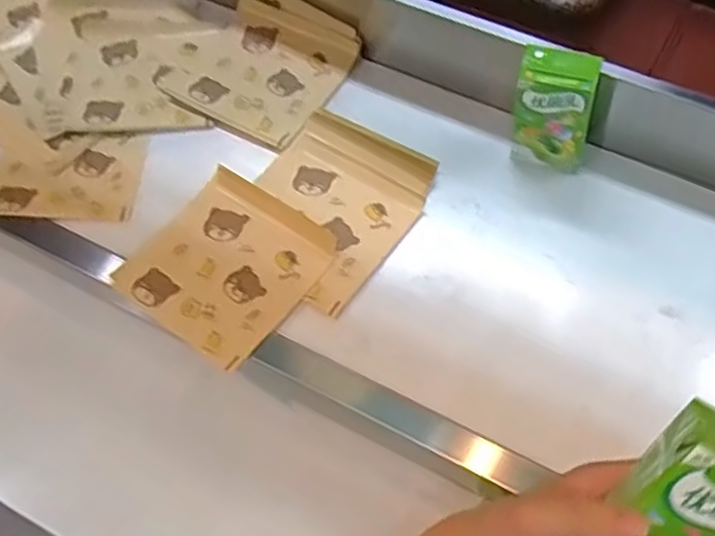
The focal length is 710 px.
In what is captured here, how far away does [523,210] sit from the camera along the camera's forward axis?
634 mm

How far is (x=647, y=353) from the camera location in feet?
1.804

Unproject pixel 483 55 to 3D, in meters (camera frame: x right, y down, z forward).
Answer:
(0.140, -0.234, 0.787)

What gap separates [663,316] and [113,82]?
59.9 cm

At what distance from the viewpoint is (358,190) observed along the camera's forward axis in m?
0.673

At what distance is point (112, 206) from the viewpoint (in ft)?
2.273

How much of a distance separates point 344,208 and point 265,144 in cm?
11.5

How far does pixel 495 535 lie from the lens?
1.130 feet

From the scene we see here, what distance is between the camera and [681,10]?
179.1 cm

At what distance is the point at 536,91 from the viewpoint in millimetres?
586

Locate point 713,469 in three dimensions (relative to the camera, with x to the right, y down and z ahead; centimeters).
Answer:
(15.4, 8.7, 28.6)

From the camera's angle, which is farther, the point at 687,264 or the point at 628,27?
the point at 628,27

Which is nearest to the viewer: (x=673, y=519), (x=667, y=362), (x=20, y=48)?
(x=673, y=519)

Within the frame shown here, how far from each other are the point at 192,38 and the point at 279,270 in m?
0.335

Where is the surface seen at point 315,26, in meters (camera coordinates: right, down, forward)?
(-0.040, -0.251, 0.770)

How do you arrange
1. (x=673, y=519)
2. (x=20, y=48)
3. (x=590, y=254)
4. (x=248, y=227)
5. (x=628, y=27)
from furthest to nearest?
1. (x=628, y=27)
2. (x=20, y=48)
3. (x=248, y=227)
4. (x=590, y=254)
5. (x=673, y=519)

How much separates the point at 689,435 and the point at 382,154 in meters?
0.445

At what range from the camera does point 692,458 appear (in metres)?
0.287

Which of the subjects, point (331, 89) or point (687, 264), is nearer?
point (687, 264)

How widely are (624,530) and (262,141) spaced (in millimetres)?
525

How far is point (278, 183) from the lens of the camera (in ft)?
2.257

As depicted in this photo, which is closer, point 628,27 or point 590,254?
point 590,254

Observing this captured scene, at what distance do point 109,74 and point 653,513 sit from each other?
705mm
